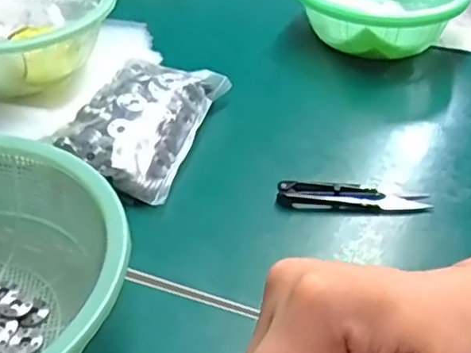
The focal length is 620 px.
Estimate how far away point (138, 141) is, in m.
0.43
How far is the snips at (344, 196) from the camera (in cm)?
42.3
